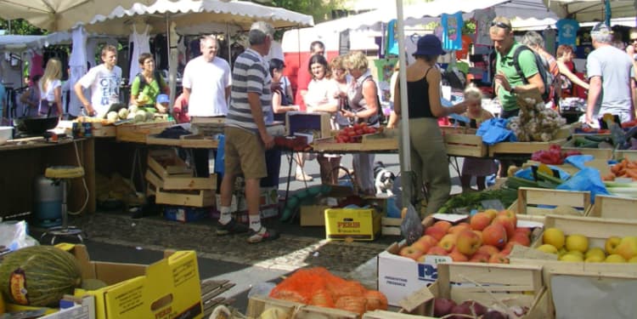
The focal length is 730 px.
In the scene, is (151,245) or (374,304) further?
(151,245)

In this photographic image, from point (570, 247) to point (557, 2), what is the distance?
36.4 feet

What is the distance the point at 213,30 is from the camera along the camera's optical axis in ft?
47.2

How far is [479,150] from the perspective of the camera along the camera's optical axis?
652 cm

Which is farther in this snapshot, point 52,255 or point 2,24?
point 2,24

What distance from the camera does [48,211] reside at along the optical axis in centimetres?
802

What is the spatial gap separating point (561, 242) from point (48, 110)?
12167 millimetres

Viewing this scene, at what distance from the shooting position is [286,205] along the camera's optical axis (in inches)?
314

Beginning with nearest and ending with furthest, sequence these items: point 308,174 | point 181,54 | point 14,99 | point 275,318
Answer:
point 275,318, point 308,174, point 181,54, point 14,99

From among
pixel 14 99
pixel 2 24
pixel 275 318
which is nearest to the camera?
pixel 275 318

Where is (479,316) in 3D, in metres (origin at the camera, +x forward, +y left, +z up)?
(2.88, -0.64, -0.62)

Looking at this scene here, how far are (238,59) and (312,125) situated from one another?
49.1 inches

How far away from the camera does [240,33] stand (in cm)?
1449

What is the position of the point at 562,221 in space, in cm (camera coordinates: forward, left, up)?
(373, -125, -32)

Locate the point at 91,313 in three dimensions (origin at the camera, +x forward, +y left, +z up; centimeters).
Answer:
(299, 93, -63)

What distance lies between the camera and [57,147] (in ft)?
28.4

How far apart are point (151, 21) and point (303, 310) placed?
1106 cm

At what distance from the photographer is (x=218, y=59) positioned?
30.5 ft

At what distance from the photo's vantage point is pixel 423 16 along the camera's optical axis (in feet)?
42.4

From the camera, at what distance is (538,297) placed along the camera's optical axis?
116 inches

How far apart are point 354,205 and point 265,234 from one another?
930 millimetres

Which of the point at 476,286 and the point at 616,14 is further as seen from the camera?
the point at 616,14

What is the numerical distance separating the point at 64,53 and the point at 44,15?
11824mm
